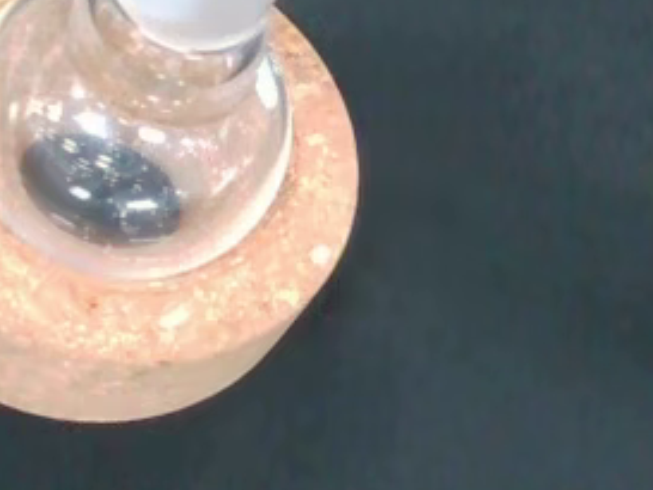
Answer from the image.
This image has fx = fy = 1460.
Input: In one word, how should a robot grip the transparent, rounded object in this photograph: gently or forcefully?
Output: Gently
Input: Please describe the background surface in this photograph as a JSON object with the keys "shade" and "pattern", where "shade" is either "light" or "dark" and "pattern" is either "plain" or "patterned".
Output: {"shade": "dark", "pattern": "plain"}
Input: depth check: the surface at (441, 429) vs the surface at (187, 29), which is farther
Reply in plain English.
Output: The surface at (441, 429), I'd say.
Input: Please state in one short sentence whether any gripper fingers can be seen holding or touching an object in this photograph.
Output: No gripper fingers can be seen holding or touching anything.
